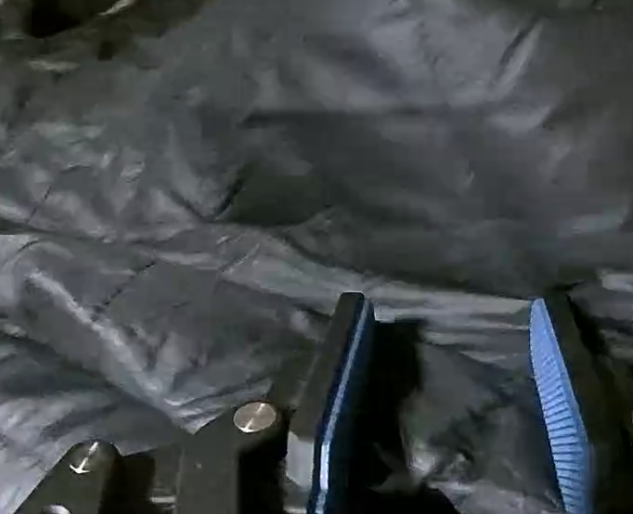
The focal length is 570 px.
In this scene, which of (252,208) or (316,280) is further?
(252,208)

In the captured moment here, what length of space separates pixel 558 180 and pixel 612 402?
0.183 feet

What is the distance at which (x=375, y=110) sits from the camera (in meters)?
0.14

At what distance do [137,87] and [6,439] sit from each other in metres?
0.13

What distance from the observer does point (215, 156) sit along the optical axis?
16.5 cm

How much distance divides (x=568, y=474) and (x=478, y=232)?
0.212 feet

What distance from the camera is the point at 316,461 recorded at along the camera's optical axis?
7.6cm

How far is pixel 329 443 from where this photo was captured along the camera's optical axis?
7.8cm

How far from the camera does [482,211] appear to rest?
0.413 ft

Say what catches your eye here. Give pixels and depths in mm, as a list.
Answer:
- dark puffy jacket (360, 113): 147 mm

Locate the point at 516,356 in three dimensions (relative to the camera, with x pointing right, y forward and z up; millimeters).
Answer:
(39, 109, -21)

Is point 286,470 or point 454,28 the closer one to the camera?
point 286,470

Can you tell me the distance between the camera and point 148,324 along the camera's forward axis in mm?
155

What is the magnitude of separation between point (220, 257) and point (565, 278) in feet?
0.29

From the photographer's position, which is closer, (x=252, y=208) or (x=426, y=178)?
(x=426, y=178)

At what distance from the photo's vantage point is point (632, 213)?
4.10 inches

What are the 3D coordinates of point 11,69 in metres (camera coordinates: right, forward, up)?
(-0.172, 0.269, 0.091)

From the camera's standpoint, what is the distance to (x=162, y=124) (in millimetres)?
180
